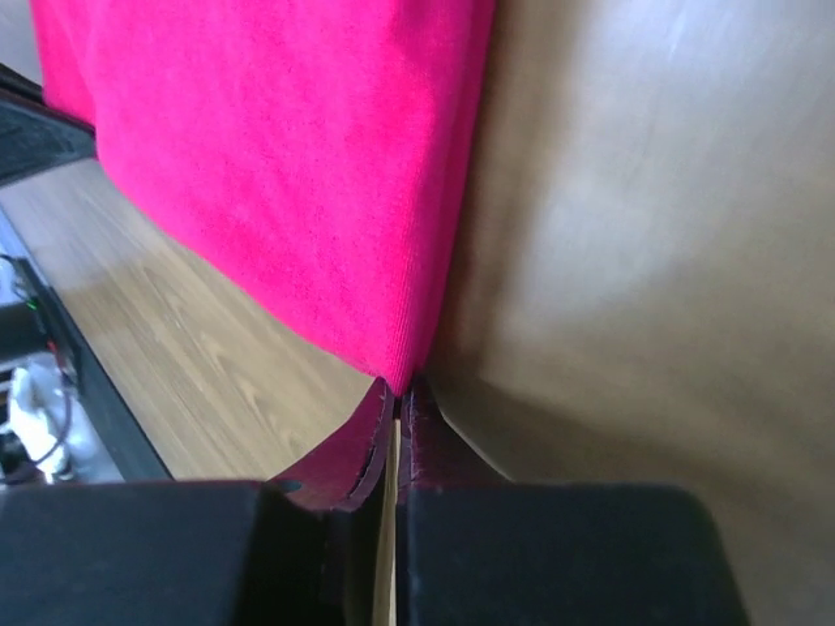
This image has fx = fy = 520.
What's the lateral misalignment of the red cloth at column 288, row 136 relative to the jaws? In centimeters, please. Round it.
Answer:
3 centimetres left
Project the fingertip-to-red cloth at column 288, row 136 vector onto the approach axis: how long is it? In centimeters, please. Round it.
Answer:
~5 centimetres
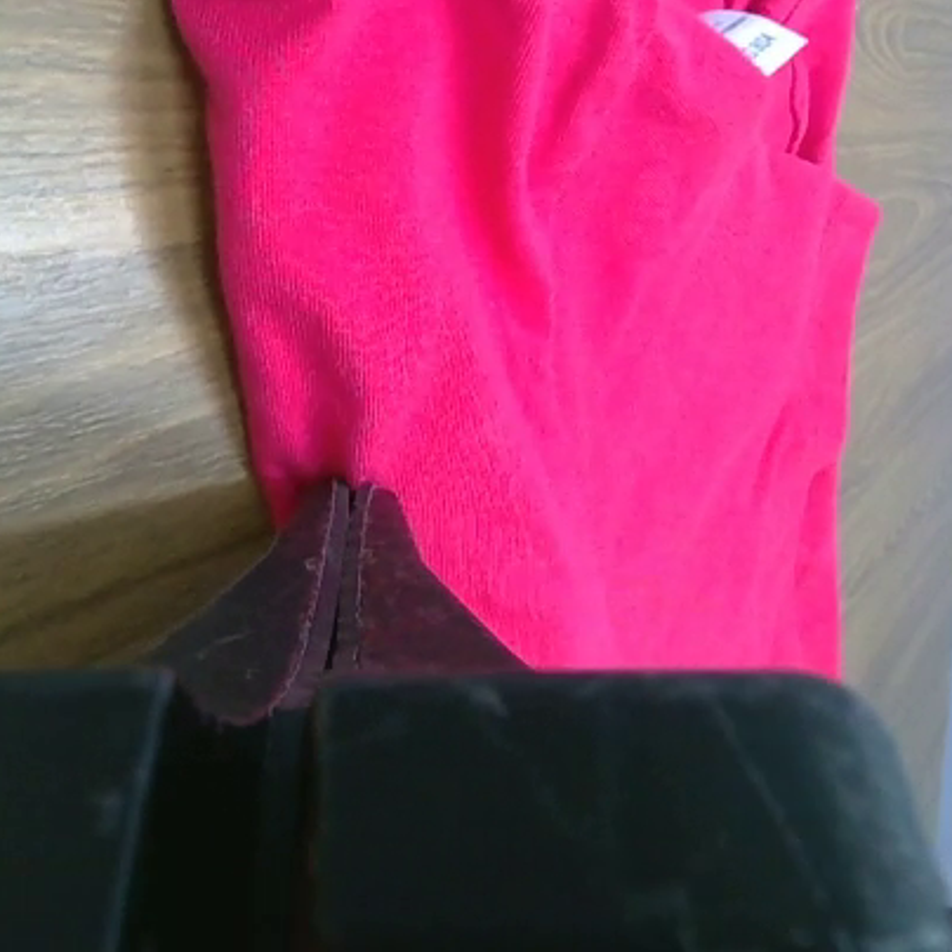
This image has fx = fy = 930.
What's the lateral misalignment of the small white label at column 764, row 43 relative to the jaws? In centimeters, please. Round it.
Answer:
10 centimetres right
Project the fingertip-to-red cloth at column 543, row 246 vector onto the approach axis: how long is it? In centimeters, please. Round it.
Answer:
~4 centimetres
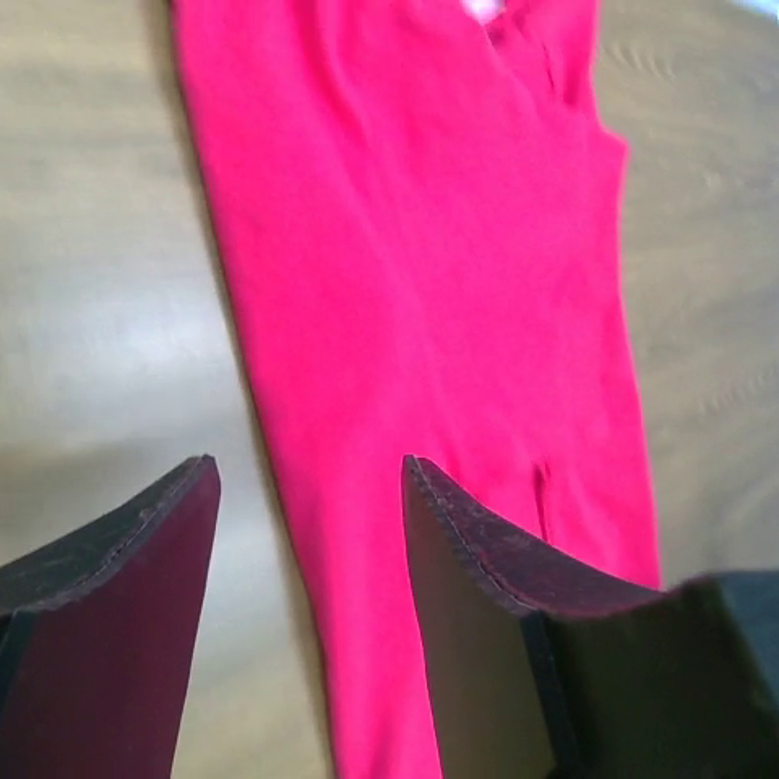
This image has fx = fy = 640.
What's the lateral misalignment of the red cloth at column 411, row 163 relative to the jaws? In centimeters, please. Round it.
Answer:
4 centimetres right
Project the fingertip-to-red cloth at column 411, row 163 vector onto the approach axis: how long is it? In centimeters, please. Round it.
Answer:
~16 centimetres
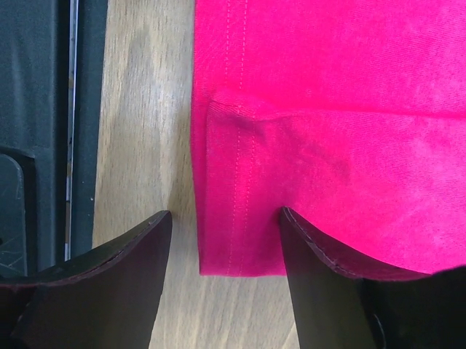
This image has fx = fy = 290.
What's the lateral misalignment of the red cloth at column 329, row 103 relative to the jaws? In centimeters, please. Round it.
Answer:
5 centimetres right
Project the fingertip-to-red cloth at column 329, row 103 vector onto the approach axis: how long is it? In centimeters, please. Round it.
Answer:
~3 centimetres
